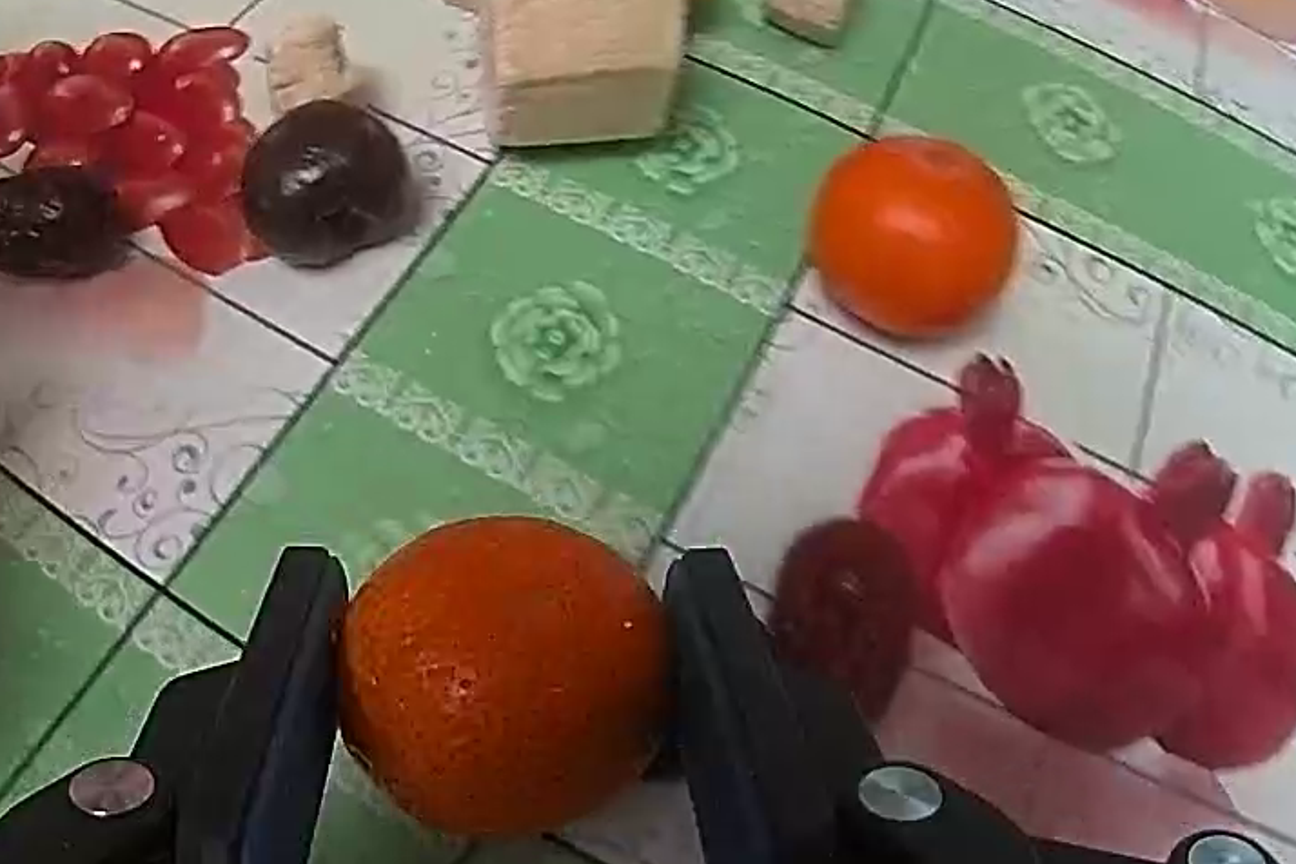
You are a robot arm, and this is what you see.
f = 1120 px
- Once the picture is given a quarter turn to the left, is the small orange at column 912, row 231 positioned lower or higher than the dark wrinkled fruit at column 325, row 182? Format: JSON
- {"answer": "higher"}
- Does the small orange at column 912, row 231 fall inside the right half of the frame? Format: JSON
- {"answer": "yes"}
